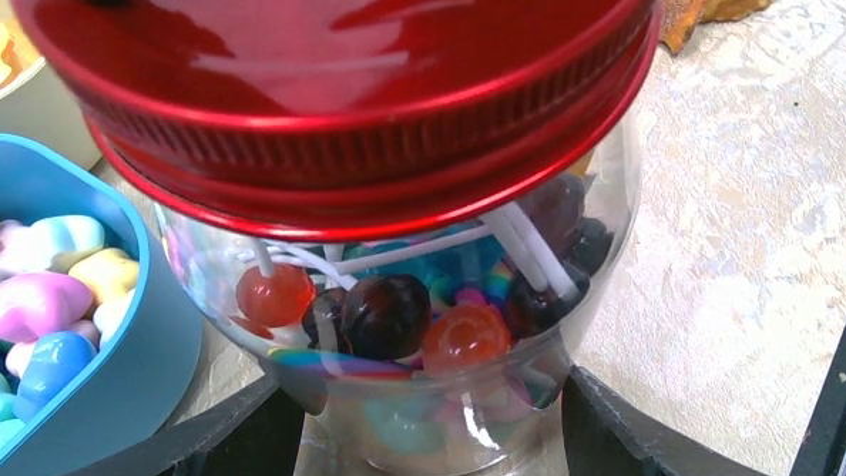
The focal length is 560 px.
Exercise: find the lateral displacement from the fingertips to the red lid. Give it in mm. 5 millimeters to the left.
